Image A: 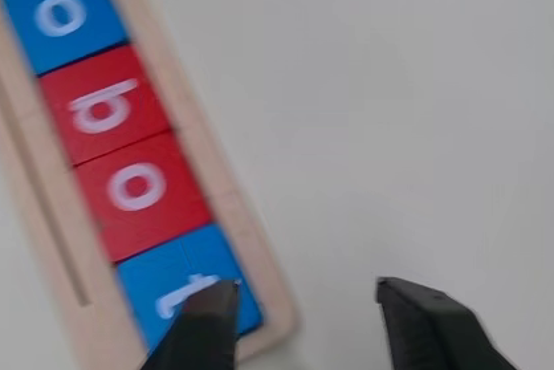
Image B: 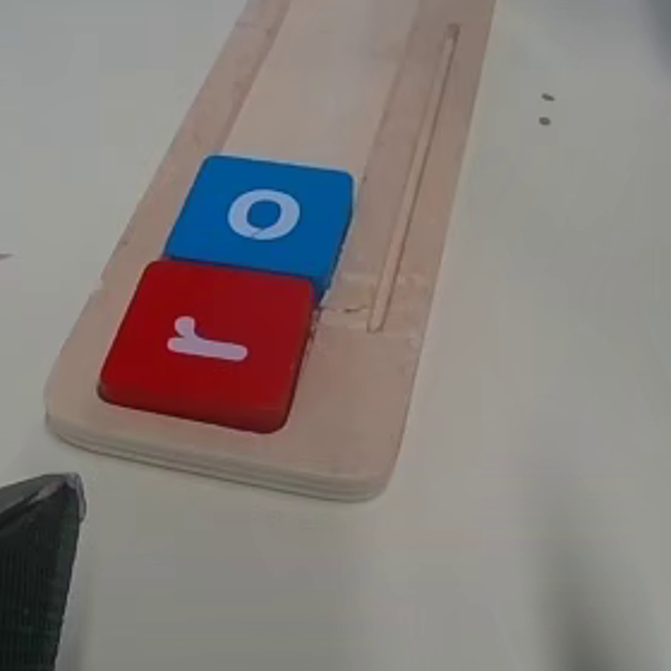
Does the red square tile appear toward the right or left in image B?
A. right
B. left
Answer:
B
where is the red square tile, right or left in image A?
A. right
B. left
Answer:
B
